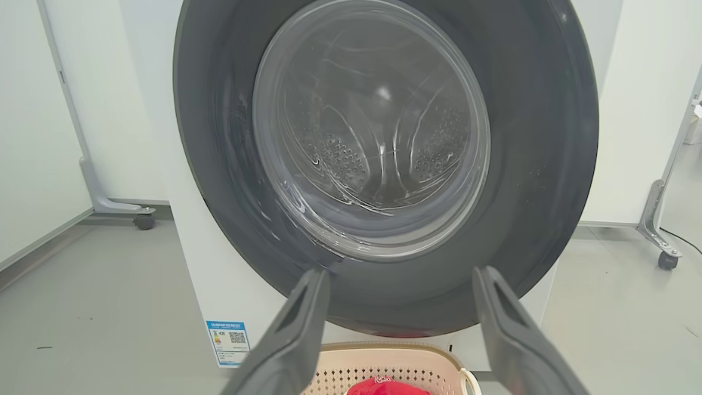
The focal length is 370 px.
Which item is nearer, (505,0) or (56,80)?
(505,0)

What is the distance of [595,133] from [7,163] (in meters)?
1.182

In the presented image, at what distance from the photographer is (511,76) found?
31.8 cm

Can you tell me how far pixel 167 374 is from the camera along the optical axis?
27.57 inches

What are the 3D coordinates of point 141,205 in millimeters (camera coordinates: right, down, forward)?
(-660, 29, 1261)

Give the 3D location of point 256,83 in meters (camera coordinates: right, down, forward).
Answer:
(-0.116, -0.142, 0.487)

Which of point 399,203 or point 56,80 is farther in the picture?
point 56,80

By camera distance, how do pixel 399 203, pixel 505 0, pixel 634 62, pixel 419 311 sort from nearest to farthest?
pixel 505 0 → pixel 419 311 → pixel 399 203 → pixel 634 62

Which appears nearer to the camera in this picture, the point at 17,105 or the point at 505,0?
the point at 505,0

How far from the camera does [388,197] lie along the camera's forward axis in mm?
558

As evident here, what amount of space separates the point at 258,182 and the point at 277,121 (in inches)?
3.42

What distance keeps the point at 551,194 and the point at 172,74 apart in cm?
46.4

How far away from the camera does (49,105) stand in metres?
1.018

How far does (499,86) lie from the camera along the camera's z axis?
0.329 m

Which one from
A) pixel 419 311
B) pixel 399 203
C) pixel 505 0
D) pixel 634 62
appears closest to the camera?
pixel 505 0

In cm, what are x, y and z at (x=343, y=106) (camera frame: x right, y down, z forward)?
(-0.9, -12.6, 52.9)

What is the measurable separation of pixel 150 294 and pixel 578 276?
1083mm

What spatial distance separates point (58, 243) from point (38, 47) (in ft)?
1.756

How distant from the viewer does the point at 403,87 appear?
19.46 inches

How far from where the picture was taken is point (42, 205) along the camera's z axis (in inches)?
40.45

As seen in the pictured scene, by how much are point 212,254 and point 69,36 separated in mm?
814

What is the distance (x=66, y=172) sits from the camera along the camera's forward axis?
3.564ft

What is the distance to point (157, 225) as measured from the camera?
125.2 cm
